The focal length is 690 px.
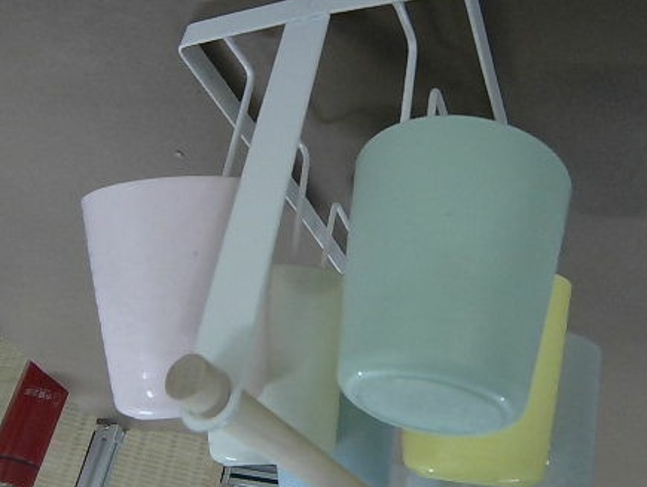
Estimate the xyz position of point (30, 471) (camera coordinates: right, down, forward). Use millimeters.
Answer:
(-362, 281, 865)

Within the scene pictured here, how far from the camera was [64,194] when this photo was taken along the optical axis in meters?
0.463

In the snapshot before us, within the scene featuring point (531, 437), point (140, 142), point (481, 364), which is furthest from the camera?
point (140, 142)

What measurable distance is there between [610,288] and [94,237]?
12.93 inches

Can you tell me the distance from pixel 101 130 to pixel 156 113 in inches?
1.69

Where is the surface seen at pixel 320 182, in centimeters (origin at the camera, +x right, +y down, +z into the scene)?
(-0.2, -3.5, 39.9)

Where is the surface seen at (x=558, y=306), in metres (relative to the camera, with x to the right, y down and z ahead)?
(0.096, 0.025, 0.282)

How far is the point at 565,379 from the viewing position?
0.325 meters

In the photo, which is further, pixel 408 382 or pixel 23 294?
pixel 23 294

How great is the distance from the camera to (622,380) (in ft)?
1.853

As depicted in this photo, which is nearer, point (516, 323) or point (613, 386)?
point (516, 323)

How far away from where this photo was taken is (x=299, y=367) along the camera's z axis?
0.990 feet

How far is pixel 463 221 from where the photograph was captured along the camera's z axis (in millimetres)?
203

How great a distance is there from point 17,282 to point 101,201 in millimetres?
407

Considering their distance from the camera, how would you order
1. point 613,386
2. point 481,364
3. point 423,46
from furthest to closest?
point 613,386 → point 423,46 → point 481,364

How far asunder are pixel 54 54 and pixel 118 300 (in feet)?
0.526

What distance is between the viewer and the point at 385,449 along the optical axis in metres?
0.345

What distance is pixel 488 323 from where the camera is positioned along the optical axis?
0.191 meters

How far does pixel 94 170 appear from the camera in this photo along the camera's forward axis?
1.414 feet

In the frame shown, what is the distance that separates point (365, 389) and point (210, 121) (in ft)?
0.687

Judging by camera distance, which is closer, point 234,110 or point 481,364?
point 481,364

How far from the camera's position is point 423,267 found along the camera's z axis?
199 millimetres

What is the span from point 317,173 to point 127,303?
0.170 meters
